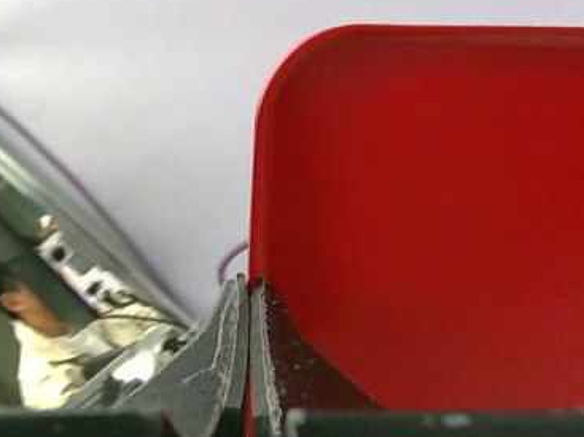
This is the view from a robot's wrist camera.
how far between the surface at (158, 35) and the surface at (58, 53)
Roughly is fine. Answer: Somewhere around 15 cm.
how far between the surface at (533, 326) and the surface at (476, 294)
Roughly is fine. Answer: Somewhere around 2 cm.
how far between the surface at (482, 86) and the surface at (350, 161)
Roughly is fine. Answer: Somewhere around 4 cm.
Which one is closer to the lens, the surface at (476, 294) or the surface at (158, 35), in this image? Answer: The surface at (476, 294).
How far away does the surface at (482, 86) sit from the point where this was shot? Roughly is fine. Answer: Maybe 16 cm.
Could you estimate how far the surface at (533, 326) is from the camera? Roughly is fine. Answer: Approximately 17 cm.
